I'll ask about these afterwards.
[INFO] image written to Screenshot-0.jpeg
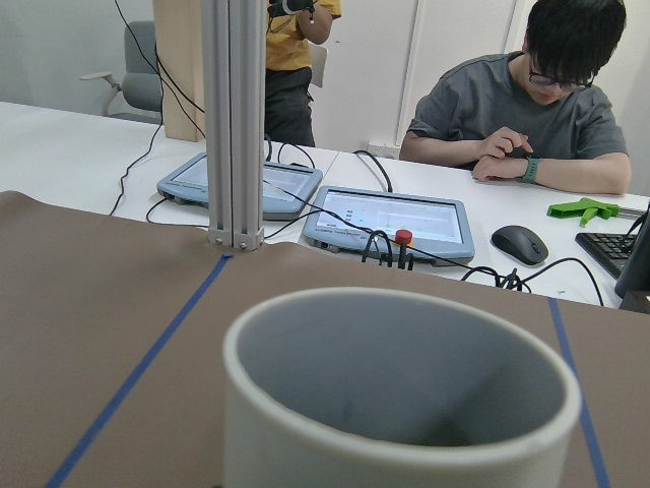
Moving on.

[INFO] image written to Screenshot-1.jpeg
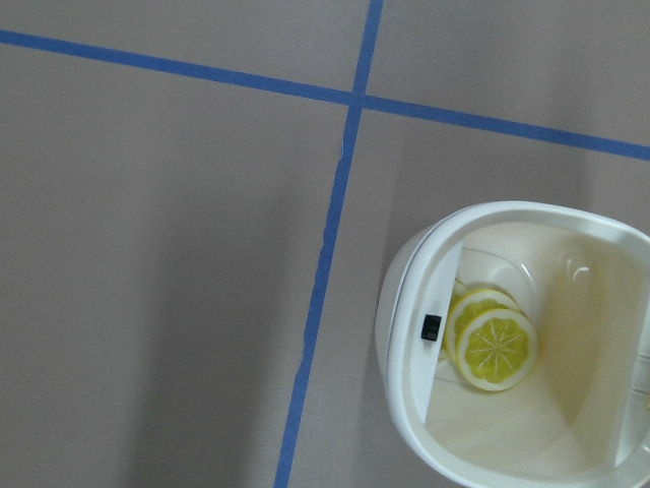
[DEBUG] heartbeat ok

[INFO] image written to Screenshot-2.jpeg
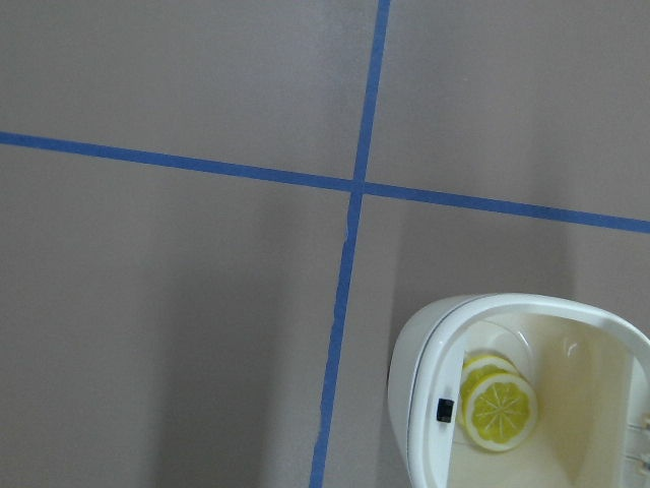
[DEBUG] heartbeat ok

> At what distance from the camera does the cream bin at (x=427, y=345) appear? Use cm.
24.8
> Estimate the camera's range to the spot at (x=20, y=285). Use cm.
38.0
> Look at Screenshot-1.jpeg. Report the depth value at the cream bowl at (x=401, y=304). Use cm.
21.6
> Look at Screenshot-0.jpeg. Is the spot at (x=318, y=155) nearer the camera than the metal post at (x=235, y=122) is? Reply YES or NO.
NO
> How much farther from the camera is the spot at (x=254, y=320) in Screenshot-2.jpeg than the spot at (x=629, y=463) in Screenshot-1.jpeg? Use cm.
15.9
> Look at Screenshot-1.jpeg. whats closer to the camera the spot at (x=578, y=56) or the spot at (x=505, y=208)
spot at (x=505, y=208)
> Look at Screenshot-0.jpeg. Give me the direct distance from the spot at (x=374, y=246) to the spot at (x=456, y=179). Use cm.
46.0
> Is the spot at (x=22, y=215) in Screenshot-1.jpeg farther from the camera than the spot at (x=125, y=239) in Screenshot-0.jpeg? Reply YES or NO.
NO
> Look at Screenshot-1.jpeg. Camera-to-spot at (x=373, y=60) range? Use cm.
35.1
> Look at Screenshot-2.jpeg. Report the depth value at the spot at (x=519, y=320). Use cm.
36.8
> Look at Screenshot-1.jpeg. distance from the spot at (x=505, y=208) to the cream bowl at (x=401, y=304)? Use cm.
6.3
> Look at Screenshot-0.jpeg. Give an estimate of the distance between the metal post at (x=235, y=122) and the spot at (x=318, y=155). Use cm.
71.0
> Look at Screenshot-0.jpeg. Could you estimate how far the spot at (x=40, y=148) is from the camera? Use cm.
112.8
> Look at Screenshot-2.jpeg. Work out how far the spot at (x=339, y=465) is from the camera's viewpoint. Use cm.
36.7
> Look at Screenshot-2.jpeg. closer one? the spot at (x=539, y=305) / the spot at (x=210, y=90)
spot at (x=539, y=305)
